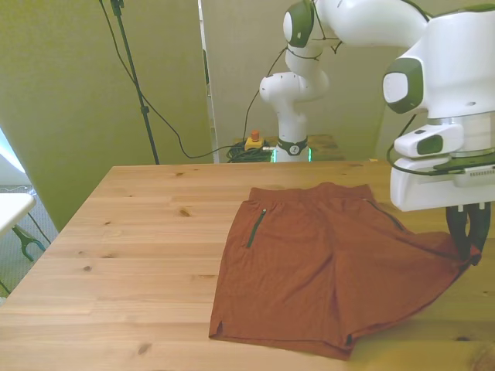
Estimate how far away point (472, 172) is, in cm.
41.1
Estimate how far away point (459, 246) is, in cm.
45.1
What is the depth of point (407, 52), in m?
0.45
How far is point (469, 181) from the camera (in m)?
0.41
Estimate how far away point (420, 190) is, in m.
0.42
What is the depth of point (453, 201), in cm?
42.1
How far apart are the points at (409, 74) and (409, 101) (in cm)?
3.7
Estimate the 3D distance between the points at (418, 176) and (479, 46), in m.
0.17
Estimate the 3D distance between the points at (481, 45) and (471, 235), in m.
0.25
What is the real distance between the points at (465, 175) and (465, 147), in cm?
5.1
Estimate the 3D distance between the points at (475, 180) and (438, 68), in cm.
15.7
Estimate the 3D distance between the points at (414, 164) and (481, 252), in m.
0.17
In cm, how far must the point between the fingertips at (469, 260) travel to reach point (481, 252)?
2.3
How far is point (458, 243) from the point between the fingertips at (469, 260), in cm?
3.3
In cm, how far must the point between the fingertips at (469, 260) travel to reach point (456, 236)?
4.4
